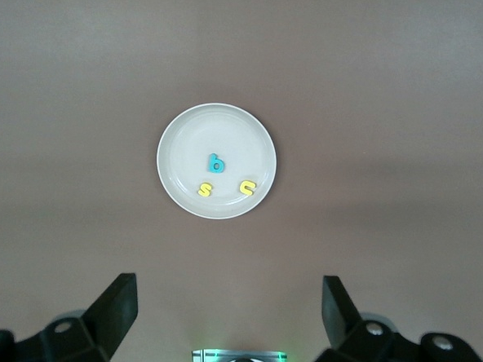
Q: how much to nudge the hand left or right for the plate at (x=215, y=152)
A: 50 millimetres left
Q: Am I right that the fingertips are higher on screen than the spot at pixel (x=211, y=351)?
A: yes
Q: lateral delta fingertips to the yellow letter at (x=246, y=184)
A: 3 millimetres right
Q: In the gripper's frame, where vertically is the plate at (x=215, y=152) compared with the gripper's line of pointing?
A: 42 millimetres up
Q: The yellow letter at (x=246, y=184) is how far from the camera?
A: 551 millimetres
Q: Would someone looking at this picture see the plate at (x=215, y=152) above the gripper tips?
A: yes
